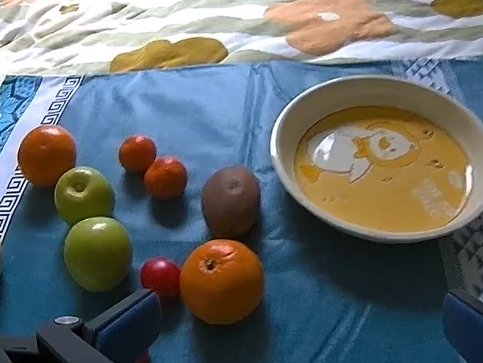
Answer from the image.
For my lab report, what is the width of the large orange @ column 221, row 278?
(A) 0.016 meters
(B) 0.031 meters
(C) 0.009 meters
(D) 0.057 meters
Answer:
D
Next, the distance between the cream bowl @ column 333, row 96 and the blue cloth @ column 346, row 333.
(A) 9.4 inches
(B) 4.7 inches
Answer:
A
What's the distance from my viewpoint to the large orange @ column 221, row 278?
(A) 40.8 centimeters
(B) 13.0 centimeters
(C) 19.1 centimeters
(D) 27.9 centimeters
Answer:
D
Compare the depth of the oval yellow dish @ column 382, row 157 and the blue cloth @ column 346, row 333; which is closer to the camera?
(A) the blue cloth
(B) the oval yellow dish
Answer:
A
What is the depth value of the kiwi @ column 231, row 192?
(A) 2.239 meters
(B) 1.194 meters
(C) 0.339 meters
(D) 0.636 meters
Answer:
C
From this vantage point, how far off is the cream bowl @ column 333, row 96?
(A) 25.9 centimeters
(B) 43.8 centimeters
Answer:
B
